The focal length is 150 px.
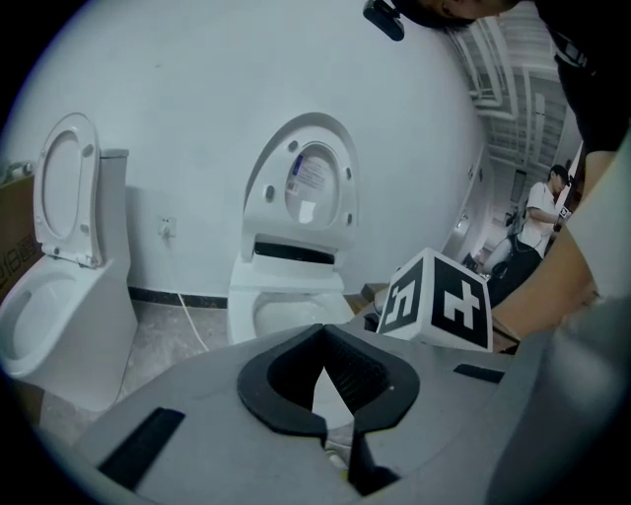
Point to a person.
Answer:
[536, 212]

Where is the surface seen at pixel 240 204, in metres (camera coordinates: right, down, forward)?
(-0.315, -0.191, 0.548)

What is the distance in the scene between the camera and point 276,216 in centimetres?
41.7

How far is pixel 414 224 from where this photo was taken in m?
1.101

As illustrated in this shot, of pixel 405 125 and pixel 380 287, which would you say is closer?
pixel 405 125

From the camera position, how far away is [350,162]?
53.5cm

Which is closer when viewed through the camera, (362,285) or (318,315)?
(318,315)

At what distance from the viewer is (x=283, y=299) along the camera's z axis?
1.808 ft

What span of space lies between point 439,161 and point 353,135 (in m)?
0.897

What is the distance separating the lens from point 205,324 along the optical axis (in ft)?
1.984

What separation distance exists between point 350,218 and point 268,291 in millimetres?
384

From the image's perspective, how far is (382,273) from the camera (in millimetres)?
1219

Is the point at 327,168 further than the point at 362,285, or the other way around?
the point at 362,285

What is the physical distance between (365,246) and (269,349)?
3.150 ft

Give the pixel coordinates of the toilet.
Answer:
[282, 312]

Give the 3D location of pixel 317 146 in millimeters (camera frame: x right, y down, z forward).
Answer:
(1, -378, 469)

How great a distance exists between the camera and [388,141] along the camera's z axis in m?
0.660

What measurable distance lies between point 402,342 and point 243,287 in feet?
1.412

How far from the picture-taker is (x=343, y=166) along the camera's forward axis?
1.693 ft
